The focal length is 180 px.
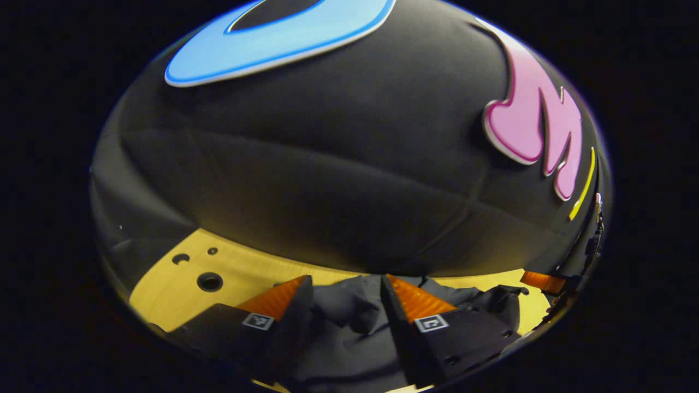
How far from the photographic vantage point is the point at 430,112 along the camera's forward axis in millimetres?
112

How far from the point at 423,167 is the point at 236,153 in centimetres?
17.5

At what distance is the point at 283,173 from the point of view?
5.97 inches

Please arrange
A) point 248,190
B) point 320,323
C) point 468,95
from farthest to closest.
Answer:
point 320,323 → point 248,190 → point 468,95

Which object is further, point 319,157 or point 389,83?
point 319,157

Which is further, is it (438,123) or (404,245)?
(404,245)

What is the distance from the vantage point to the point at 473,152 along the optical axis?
12.7cm

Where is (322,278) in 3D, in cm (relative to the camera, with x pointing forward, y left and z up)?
(29.2, 5.0, -16.3)

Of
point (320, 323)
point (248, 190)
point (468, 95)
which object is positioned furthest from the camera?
point (320, 323)

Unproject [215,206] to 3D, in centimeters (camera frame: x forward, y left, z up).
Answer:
(18.9, 18.4, -0.8)

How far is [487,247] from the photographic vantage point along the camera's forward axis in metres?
0.226

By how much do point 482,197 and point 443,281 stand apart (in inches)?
11.12

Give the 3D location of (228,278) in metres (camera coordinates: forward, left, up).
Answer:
(0.227, 0.215, -0.157)

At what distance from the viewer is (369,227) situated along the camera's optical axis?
195mm

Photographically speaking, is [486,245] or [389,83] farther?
[486,245]

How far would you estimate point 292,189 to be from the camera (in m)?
0.163

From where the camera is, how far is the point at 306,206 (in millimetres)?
178

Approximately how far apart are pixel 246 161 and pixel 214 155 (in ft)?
0.146

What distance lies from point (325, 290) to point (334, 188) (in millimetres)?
218

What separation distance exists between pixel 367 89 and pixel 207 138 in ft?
0.531

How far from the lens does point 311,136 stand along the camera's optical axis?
129mm

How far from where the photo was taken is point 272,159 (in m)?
0.142

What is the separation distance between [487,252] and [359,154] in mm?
310
